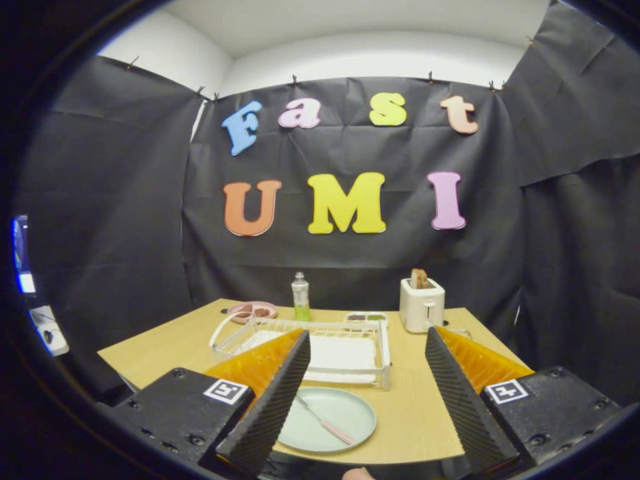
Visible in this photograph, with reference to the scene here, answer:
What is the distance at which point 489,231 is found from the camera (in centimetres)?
93.5

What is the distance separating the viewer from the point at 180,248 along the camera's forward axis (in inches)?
45.11

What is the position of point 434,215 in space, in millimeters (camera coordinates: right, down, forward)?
(516, -130, 990)

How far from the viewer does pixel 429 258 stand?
0.993m

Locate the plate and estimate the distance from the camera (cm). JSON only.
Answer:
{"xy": [330, 415], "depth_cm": 30.6}

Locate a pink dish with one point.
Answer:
(251, 311)

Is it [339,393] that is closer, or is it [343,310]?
[339,393]

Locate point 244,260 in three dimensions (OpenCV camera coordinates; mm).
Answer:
(-378, 114, 1136)

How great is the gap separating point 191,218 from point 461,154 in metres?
1.454

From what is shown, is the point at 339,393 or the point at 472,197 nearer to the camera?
the point at 339,393

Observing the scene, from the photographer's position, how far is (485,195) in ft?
3.101

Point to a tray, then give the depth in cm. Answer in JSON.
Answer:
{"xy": [365, 317], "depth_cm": 86.5}

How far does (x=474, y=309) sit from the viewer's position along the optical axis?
0.934 metres

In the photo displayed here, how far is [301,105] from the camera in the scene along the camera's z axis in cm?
113.2

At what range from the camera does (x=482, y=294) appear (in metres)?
0.926

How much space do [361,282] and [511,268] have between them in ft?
2.468

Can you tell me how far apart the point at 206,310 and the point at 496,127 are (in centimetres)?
181.6

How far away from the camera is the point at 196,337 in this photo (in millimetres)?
624

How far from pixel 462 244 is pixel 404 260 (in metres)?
0.296

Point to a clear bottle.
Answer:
(300, 297)

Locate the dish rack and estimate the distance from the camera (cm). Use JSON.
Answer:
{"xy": [317, 349], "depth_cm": 61.4}

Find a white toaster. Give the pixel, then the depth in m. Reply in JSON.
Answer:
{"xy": [422, 306], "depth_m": 0.667}

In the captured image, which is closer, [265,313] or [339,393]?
[339,393]
